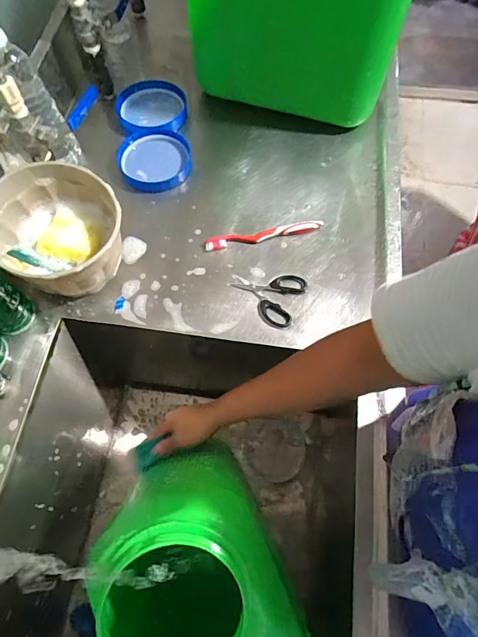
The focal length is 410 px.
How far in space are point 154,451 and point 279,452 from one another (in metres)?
0.328

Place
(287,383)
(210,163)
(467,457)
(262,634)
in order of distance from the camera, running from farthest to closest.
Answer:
1. (210,163)
2. (287,383)
3. (262,634)
4. (467,457)

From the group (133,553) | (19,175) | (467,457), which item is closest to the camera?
(467,457)

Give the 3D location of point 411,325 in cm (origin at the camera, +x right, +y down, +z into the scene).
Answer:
(14.8, 0.6, 35.0)

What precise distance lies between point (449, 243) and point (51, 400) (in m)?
1.596

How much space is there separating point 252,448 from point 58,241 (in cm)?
54.6

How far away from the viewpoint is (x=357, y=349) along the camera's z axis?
0.467m

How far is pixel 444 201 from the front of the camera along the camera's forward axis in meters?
1.790

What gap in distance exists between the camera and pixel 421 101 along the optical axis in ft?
6.480

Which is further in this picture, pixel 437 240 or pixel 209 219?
pixel 437 240

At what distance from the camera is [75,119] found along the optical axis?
565mm

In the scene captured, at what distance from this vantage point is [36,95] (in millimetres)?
588

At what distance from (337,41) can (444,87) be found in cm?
157.2

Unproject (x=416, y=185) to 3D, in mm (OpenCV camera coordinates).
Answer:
(791, -590, 1833)

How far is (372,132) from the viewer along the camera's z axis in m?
0.724

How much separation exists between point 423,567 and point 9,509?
0.541 m

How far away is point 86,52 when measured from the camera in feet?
2.237

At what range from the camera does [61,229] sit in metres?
0.580

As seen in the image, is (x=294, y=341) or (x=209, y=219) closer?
(x=294, y=341)

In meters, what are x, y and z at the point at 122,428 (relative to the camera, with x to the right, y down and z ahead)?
(-0.247, 0.233, 0.873)

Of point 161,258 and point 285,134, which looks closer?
point 161,258

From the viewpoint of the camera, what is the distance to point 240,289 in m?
0.607

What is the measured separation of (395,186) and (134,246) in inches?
17.06
